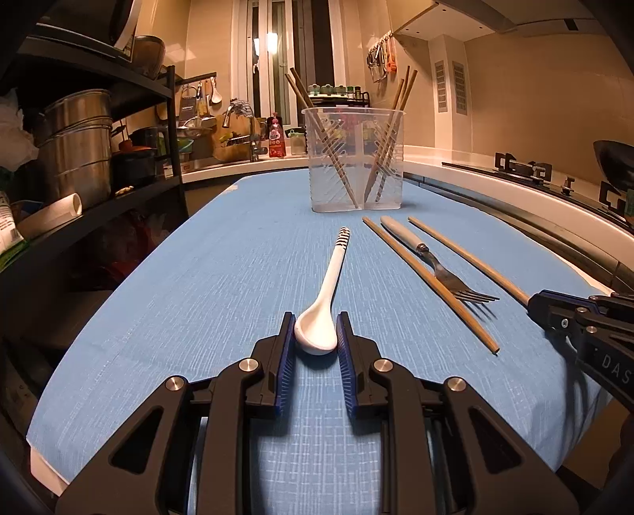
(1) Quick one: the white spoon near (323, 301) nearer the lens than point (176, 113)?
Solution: yes
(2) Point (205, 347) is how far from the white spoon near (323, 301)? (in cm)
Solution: 7.4 cm
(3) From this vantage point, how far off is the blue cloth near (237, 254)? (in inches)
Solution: 9.2 in
